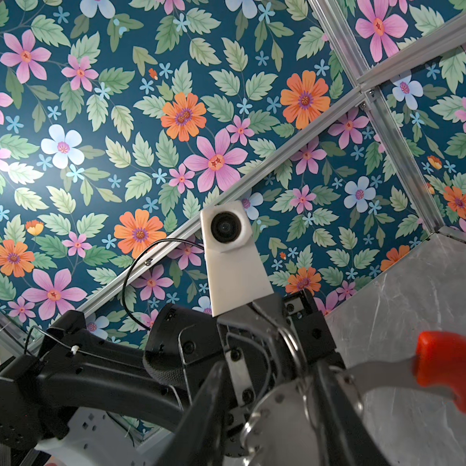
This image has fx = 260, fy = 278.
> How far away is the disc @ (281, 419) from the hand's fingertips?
0.6 in
